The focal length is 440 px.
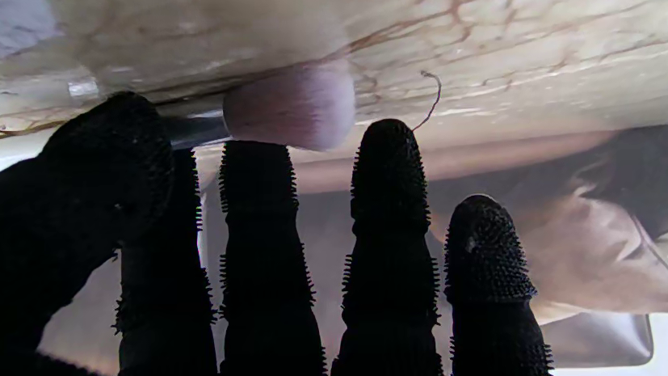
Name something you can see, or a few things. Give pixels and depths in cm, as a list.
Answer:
- makeup brush (241, 116): 9.7 cm

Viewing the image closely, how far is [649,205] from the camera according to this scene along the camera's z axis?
44.7cm

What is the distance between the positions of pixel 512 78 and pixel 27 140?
135mm

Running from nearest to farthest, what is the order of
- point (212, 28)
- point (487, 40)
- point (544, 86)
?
point (212, 28), point (487, 40), point (544, 86)

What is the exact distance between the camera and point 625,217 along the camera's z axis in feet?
1.463

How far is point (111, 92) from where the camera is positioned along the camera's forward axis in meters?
0.083

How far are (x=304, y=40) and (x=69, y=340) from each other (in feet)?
1.655

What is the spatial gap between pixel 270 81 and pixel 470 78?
5.4cm

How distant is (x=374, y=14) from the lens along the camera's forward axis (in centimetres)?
6.1

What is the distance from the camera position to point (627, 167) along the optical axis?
0.453 meters

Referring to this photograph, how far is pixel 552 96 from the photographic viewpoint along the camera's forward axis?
16.6 cm

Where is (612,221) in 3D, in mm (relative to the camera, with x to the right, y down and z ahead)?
(263, 31, 446)

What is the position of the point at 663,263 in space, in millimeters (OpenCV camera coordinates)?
(304, 69, 439)

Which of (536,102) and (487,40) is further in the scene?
(536,102)

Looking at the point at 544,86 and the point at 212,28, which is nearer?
the point at 212,28

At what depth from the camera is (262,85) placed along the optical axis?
0.300ft

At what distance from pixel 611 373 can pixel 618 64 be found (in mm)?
408

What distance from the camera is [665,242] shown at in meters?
0.441
